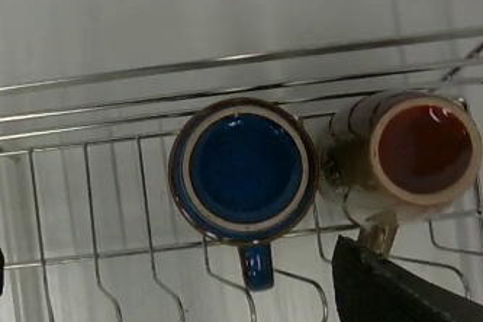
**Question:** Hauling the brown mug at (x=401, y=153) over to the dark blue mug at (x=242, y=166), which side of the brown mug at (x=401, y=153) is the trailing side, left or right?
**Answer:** Right.

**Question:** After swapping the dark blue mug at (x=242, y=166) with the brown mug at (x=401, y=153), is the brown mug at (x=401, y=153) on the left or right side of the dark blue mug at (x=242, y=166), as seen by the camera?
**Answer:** Left.

